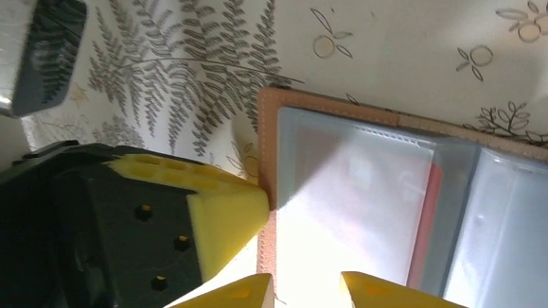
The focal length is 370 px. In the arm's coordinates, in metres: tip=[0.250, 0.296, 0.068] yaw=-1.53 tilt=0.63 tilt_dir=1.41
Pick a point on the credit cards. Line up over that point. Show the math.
Credit cards: pixel (426, 212)
Where the gripper would land: (384, 214)
Offset right in the image ≈ 0.015 m
Offset up in the image ≈ 0.006 m
Image right, in the arm's axes = (cos(yaw), sin(yaw)) = (cos(-1.53), sin(-1.53)) = (0.041, -0.999)
Image up, in the arm's axes = (-sin(yaw), cos(yaw)) = (0.999, 0.041)
Move = offset right × image right + offset up × image up = 0.015 × (0.041, -0.999) + 0.006 × (0.999, 0.041) = (0.007, -0.015) m
Target = tip + move = (0.250, 0.296) + (0.007, -0.015) = (0.257, 0.281) m
Distance to move = √(0.007² + (-0.015)²) = 0.017 m
Already lined up (within 0.02 m)? 0.017 < 0.02, so yes
